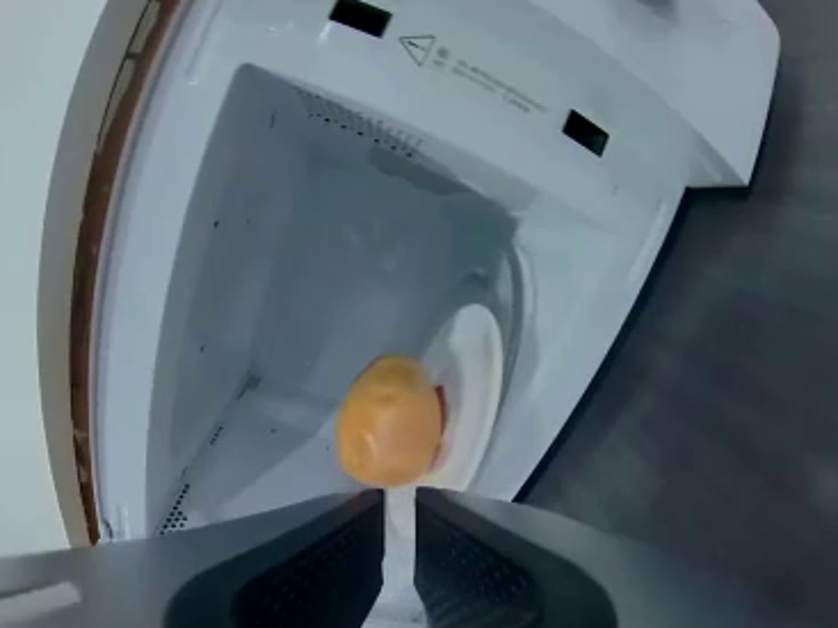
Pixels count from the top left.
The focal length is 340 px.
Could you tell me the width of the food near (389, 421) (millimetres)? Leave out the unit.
65
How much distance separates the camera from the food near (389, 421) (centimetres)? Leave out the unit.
19.1
